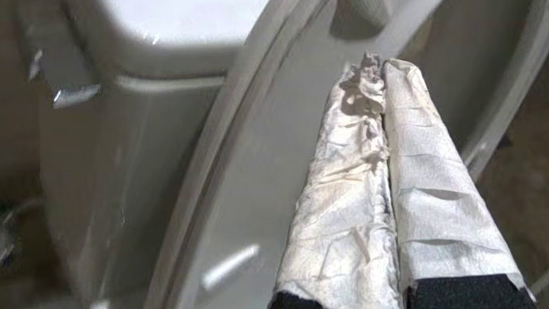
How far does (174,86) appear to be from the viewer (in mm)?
313

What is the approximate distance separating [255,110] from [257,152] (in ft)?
0.115

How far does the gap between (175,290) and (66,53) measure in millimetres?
173

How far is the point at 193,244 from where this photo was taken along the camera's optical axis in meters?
0.342

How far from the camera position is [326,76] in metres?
0.295

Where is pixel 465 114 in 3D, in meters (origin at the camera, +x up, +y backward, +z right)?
(0.038, -0.471, 0.184)

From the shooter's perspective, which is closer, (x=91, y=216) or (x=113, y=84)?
(x=113, y=84)

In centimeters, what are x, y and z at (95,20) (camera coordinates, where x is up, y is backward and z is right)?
(7.8, -29.9, -10.2)

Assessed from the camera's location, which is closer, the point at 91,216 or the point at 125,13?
the point at 125,13

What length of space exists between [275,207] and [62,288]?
0.676 meters

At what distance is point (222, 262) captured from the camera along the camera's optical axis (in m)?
0.374

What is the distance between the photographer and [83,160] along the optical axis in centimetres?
39.6

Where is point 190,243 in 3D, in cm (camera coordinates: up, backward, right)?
(-5.7, -34.2, -5.3)

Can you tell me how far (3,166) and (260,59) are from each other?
513mm

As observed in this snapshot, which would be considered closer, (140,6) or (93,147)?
(140,6)

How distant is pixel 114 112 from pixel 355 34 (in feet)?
0.507

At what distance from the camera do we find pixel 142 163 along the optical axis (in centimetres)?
35.4

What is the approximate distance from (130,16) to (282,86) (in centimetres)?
9.3

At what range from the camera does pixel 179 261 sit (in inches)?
13.89

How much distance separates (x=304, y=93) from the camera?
29.7 cm

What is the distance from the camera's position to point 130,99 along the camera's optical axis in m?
0.310
